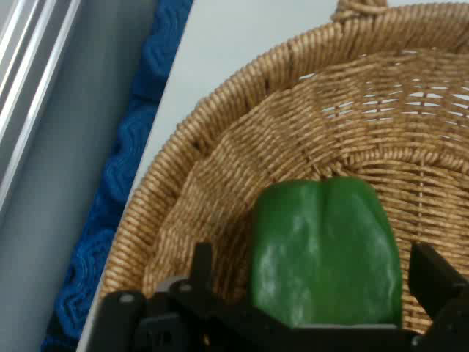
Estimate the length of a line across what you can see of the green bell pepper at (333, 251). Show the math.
Real size ≈ 5.6 cm
Opposite edges: (252, 252), (397, 251)
Size in pixels = √((397 − 252)² + (252 − 251)²) = 145 px
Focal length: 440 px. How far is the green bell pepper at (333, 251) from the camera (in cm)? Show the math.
Depth = focal length × real size ÷ size in pixels = 440 × 5.6 ÷ 145 = 17.0 cm
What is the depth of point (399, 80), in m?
0.214
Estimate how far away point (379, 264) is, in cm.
16.9
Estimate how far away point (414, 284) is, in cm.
16.5
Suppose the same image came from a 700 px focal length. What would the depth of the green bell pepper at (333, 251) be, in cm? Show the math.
Depth = focal length × real size ÷ size in pixels = 700 × 5.6 ÷ 145 = 27.0 cm
